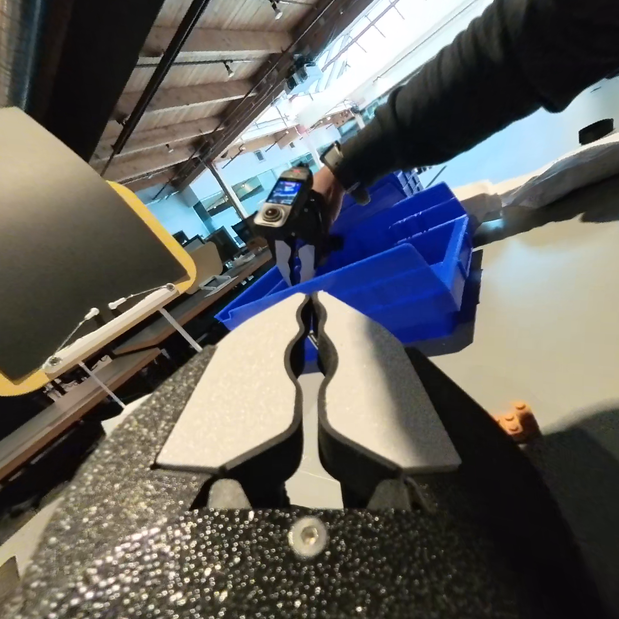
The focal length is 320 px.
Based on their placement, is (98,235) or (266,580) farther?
(98,235)

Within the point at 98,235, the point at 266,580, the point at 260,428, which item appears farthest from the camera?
the point at 98,235

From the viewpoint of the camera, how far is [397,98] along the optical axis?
0.383m

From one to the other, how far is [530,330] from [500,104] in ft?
0.757

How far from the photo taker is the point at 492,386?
0.220m

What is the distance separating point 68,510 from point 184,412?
0.025m

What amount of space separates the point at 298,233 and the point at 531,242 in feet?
0.966

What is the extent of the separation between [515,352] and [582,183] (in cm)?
32.0

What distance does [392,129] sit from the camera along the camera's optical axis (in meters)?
0.391

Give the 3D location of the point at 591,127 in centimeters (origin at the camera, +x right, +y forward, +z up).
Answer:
(60.6, 68.7, 39.0)

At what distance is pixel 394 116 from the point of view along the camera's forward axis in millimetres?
386

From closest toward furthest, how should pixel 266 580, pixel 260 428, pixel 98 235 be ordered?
pixel 266 580 → pixel 260 428 → pixel 98 235

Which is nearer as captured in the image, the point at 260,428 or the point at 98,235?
the point at 260,428

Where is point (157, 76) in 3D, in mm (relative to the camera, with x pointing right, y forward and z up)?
(-1860, 4013, 2845)

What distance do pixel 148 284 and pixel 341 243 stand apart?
0.332 m

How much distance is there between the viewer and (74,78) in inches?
110.42

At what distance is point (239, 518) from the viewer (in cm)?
5.0

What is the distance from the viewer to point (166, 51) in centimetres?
379.5

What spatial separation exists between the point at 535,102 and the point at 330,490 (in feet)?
1.294

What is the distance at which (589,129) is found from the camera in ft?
2.259

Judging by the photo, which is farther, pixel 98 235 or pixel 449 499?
pixel 98 235

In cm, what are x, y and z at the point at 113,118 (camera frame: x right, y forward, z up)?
(-285.7, 476.5, 277.3)

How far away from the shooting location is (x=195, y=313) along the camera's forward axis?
5.923ft
